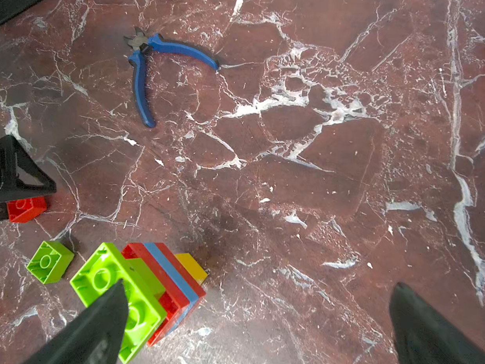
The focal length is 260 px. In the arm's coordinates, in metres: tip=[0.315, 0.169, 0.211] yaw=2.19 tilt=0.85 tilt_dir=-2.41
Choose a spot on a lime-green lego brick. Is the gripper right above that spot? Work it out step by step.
Lime-green lego brick: at (53, 258)
Where the gripper would land: (281, 272)
Error right in the picture ≈ -0.259 m
Error up in the picture ≈ 0.009 m
Picture right, in the arm's axes = (cos(yaw), sin(yaw)) = (cos(2.19), sin(2.19)) = (-0.580, 0.814)
Picture up, in the arm's axes = (-sin(yaw), cos(yaw)) = (-0.814, -0.580)
Move = error right * picture right + error up * picture up = -0.259 * (-0.580, 0.814) + 0.009 * (-0.814, -0.580) = (0.143, -0.216) m
Target = tip + move = (0.315, 0.169) + (0.143, -0.216) = (0.458, -0.047) m
Distance to move = sqrt(0.143^2 + (-0.216)^2) = 0.259 m
Lined up (within 0.02 m)? 0.259 >= 0.02, so no
